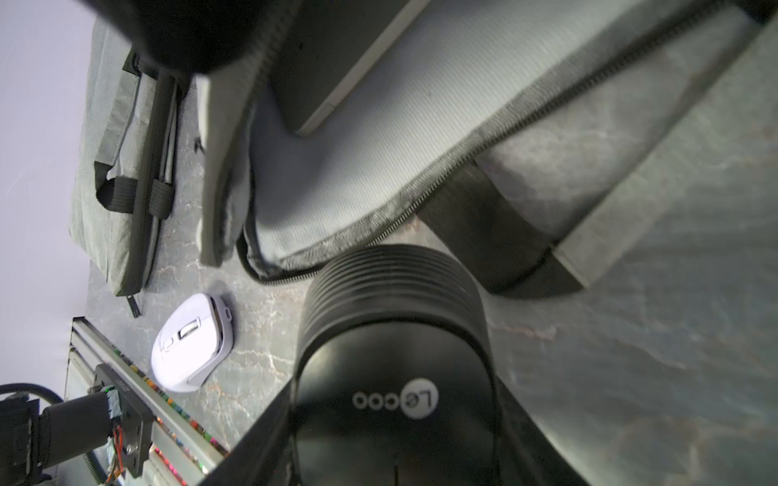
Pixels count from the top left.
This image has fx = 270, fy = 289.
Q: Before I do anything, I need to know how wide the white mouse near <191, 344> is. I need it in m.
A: 0.057 m.
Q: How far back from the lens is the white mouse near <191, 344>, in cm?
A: 21.9 cm.
